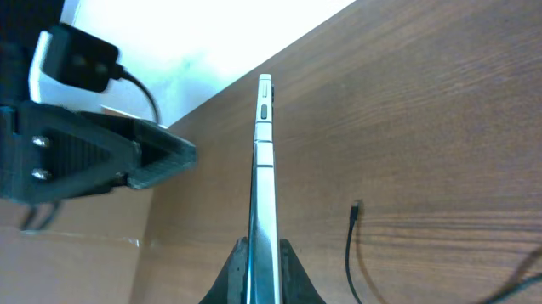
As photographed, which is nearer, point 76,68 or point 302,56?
point 76,68

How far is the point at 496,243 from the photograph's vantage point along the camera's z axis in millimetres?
254

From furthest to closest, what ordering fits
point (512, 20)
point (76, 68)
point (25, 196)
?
point (512, 20) → point (76, 68) → point (25, 196)

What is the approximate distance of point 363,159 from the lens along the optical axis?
1.272 feet

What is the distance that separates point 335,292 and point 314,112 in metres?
0.287

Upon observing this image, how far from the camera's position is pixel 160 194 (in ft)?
2.953

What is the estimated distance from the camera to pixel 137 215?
0.900 metres

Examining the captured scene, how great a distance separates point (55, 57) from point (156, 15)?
430mm

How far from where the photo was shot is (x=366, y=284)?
32.8cm

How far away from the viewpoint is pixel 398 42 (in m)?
0.405

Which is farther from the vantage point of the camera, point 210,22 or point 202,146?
point 202,146

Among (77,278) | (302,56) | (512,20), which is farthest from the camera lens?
(77,278)

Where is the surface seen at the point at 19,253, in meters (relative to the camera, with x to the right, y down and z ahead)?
(-0.636, 0.257, 0.688)

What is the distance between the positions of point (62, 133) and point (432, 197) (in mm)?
345

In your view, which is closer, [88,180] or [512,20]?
[88,180]

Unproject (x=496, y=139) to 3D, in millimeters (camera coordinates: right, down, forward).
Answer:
(230, -13, 280)

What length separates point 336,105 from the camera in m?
0.457

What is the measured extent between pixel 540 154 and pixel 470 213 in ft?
0.261

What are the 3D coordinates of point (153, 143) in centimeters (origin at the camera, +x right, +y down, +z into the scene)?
(-10.1, -0.8, 23.6)

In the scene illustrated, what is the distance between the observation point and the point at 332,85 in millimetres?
479

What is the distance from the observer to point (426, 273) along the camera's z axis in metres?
0.287

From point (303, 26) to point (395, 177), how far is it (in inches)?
14.77

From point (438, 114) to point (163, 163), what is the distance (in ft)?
1.029
